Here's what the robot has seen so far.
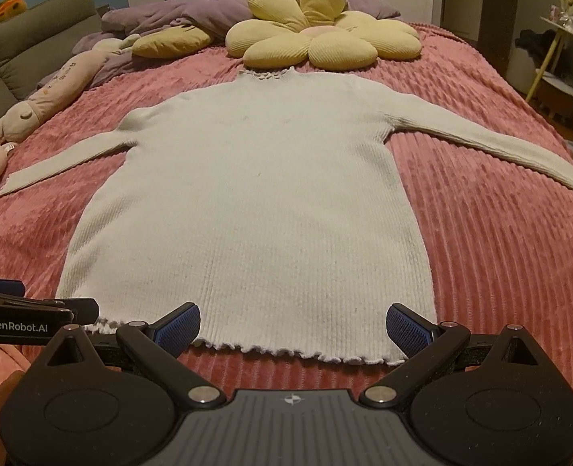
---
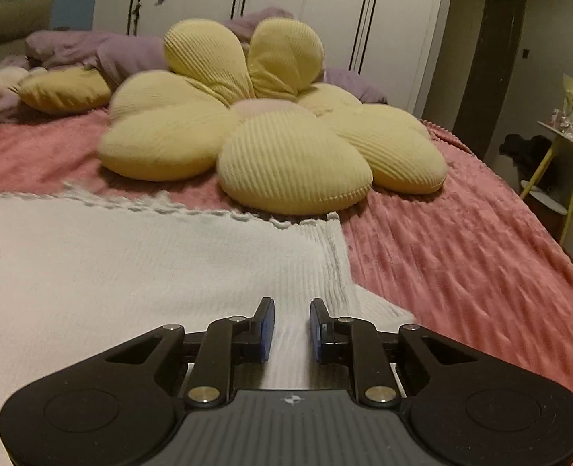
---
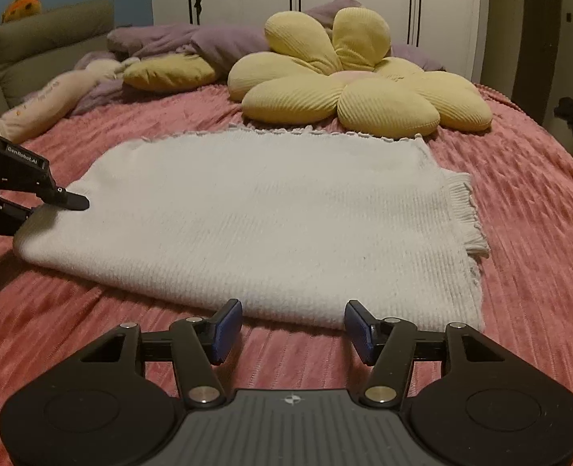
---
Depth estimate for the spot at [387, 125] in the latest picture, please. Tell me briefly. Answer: About 36.9 centimetres.
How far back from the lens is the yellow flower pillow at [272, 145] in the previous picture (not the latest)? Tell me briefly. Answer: That's 27.0 centimetres.
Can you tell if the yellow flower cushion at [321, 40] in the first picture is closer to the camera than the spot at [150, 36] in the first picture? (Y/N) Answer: Y
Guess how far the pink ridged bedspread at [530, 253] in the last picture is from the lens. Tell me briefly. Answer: I'd say 20.0 centimetres.
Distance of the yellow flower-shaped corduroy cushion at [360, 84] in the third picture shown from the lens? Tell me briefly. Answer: Somewhere near 42.5 centimetres.
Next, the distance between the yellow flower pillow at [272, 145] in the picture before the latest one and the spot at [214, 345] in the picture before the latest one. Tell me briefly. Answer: roughly 22.3 centimetres
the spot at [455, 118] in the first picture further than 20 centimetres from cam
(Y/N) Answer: Y
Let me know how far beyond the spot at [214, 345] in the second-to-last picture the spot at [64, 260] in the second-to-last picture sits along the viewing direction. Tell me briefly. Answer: By about 7.1 centimetres.
